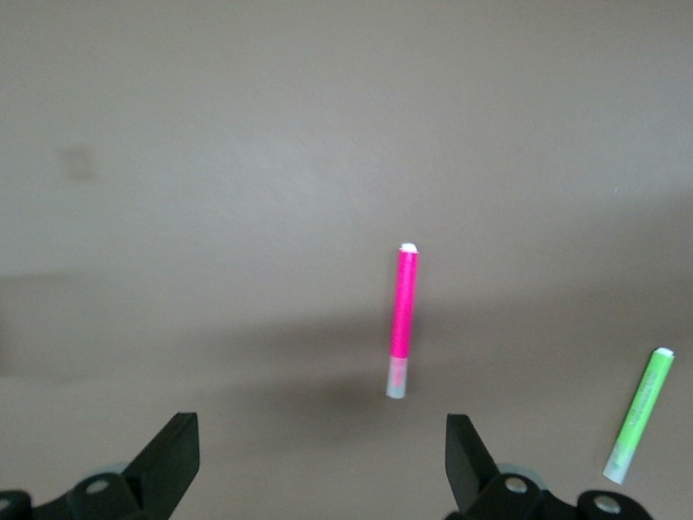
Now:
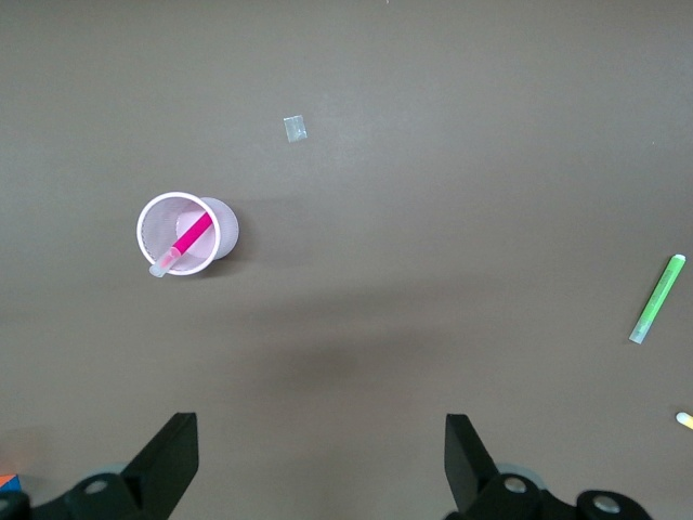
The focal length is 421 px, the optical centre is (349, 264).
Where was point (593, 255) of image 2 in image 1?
[544, 351]
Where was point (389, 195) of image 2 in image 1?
[226, 268]
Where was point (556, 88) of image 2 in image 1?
[474, 108]
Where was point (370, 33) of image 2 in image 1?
[189, 20]
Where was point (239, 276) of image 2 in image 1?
out of view
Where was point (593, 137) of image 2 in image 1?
[533, 179]
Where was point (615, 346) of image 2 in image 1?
[584, 485]
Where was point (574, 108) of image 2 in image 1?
[502, 138]
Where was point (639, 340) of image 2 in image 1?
[618, 478]
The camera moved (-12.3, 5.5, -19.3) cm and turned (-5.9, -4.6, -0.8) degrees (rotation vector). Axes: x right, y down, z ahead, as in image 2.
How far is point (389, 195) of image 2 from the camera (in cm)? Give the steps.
Match in image 1: (226, 268)
Lens distortion: small
Without the rotation = (226, 268) rotated by (5.9, 4.6, 0.8) degrees = (262, 223)
Shift in x = 262 - 389 = -127 px
Pixels from centre = 262 - 349 = -87 px
Depth = (focal length · move right - pixels from centre · move ahead) / shift = (421 · (-12.3) - (-87) · (-19.3)) / (-127) = (-5178.3 - 1679.1) / (-127) = -6857.4 / (-127) = 54.0 cm
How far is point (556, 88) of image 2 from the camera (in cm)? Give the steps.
Match in image 1: (474, 108)
Lens distortion: small
Without the rotation = (474, 108) rotated by (5.9, 4.6, 0.8) degrees = (521, 53)
Shift in x = 521 - 556 = -35 px
Pixels from centre = 521 - 349 = 172 px
Depth = (focal length · move right - pixels from centre · move ahead) / shift = (421 · (-12.3) - 172 · (-19.3)) / (-35) = (-5178.3 - (-3319.6)) / (-35) = -1858.7 / (-35) = 53.1 cm
